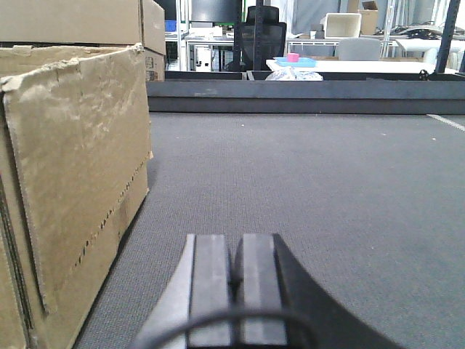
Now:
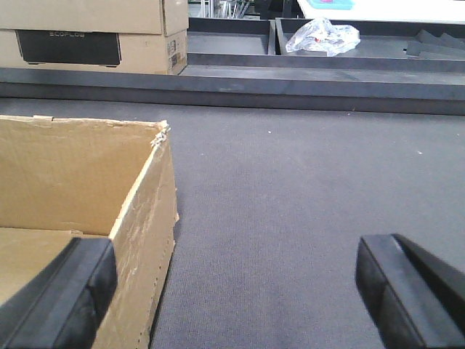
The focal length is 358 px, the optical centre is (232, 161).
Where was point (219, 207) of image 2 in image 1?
[194, 169]
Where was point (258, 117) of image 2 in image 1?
[231, 117]
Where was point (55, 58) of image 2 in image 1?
hidden
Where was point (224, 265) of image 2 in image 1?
[198, 202]
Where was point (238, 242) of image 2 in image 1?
[213, 188]
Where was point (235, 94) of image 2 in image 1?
[209, 100]
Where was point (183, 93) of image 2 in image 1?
[159, 100]
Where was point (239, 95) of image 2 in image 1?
[213, 101]
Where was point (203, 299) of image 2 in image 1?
[177, 220]
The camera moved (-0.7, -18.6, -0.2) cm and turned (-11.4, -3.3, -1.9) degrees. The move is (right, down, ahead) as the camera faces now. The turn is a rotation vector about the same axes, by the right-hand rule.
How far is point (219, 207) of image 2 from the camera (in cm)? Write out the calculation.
Same point in image 1: (194, 169)
Lens distortion: small
Without the rotation = (194, 169) rotated by (11.4, 3.3, 1.9) degrees = (215, 96)
Parallax in y = 96 - 207 = -111 px
Pixels from centre = 96 - 161 = -65 px
Depth = (focal length · move down - pixels from centre · move ahead) / parallax = (358 · (-18.6) - (-65) · (-0.2)) / (-111) = (-6658.8 - 13) / (-111) = -6671.8 / (-111) = 60.1 cm
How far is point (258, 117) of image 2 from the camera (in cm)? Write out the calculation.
Same point in image 1: (231, 117)
Lens distortion: small
Without the rotation = (231, 117) rotated by (11.4, 3.3, 1.9) degrees = (255, 42)
Parallax in y = 42 - 117 = -75 px
Pixels from centre = 42 - 161 = -119 px
Depth = (focal length · move down - pixels from centre · move ahead) / parallax = (358 · (-18.6) - (-119) · (-0.2)) / (-75) = (-6658.8 - 23.8) / (-75) = -6682.6 / (-75) = 89.1 cm
